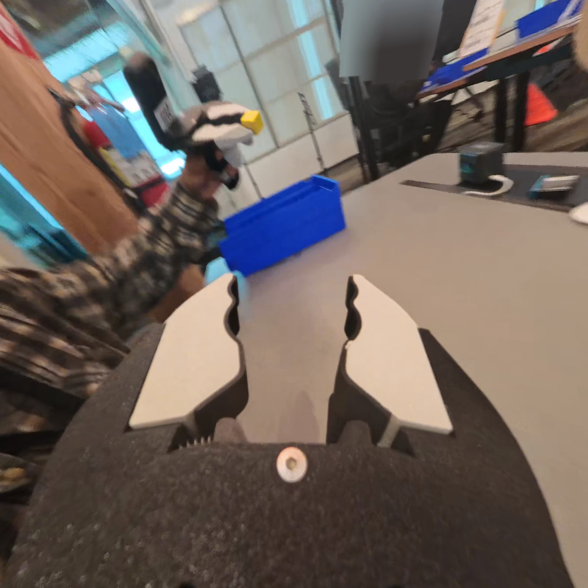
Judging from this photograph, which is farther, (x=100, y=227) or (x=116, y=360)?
(x=100, y=227)

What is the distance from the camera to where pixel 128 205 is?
69.2 centimetres

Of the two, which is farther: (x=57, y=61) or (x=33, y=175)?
(x=57, y=61)

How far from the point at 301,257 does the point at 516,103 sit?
2.39m

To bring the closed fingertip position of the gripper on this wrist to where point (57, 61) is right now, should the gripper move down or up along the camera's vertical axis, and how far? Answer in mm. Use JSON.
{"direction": "up", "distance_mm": 2832}

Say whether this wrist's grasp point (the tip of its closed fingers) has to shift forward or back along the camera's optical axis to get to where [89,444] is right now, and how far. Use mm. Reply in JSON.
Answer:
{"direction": "back", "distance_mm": 88}

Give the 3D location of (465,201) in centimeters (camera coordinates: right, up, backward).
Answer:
(31.0, 16.6, -44.6)

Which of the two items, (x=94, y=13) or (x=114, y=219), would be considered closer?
(x=114, y=219)

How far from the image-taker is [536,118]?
2.60 meters

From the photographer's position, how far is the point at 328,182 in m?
0.56

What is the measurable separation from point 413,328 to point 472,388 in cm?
2.6

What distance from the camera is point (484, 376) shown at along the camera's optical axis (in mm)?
211

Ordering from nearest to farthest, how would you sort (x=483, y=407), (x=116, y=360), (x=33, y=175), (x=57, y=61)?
1. (x=483, y=407)
2. (x=116, y=360)
3. (x=33, y=175)
4. (x=57, y=61)

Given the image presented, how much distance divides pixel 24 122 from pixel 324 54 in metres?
5.28

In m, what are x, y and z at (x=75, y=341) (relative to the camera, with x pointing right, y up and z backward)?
(-0.304, -0.066, -0.342)

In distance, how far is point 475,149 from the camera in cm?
46.1

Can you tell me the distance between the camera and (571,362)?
19.3cm

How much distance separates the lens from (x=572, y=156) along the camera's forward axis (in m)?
0.42

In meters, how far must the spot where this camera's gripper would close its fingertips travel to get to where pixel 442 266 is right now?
0.28

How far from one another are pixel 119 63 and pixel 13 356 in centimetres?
489.3

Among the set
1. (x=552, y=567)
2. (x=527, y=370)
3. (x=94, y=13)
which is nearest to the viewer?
(x=552, y=567)

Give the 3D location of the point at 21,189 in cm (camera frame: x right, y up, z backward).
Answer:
(-325.2, 125.3, -294.8)

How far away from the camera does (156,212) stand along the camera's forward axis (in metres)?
0.45

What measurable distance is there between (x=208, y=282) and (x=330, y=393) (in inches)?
19.33

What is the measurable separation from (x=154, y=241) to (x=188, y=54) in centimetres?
509.7

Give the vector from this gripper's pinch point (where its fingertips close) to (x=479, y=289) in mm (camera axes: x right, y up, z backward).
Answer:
(214, -4, -141)

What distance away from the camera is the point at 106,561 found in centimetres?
3.8
